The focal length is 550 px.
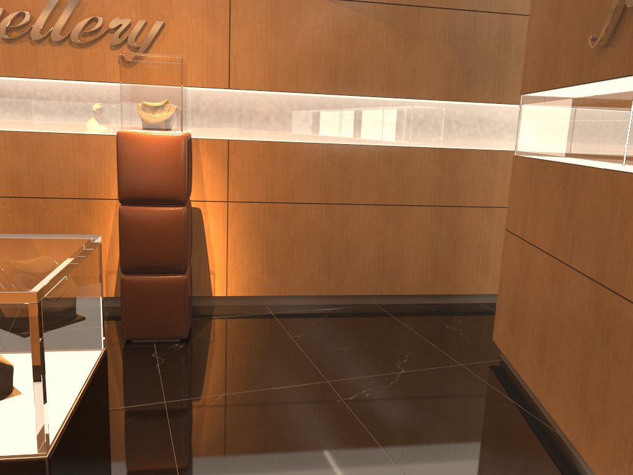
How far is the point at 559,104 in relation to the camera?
121 inches

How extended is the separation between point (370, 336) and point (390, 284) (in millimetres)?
839

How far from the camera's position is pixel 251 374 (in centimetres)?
354

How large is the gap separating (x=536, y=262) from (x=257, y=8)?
2.86m

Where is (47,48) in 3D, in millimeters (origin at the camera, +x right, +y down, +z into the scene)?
(-2041, -1435, 4165)

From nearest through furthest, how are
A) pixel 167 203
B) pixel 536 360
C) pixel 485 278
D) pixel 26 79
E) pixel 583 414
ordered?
pixel 583 414 → pixel 536 360 → pixel 167 203 → pixel 26 79 → pixel 485 278

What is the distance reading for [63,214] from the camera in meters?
4.42

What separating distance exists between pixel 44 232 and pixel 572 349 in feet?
12.8

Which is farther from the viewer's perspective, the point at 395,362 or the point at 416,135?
the point at 416,135

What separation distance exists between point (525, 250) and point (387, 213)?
1588 mm

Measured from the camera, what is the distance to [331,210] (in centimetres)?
477

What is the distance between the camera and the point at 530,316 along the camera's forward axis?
3.32 metres

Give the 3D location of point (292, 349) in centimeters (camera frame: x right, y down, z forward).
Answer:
(-17, 81, 396)

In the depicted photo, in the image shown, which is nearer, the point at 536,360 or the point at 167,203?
the point at 536,360

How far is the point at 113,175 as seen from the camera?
174 inches

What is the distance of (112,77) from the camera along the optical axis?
168 inches

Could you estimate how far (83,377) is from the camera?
1499 mm

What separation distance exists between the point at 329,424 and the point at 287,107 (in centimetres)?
263

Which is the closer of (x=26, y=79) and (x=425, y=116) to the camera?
(x=26, y=79)

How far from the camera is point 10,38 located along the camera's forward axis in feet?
13.4

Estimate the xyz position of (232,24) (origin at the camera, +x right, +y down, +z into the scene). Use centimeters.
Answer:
(-67, -169, 434)

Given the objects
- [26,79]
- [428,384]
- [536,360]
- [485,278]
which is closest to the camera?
[536,360]

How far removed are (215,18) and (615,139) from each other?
3110 millimetres
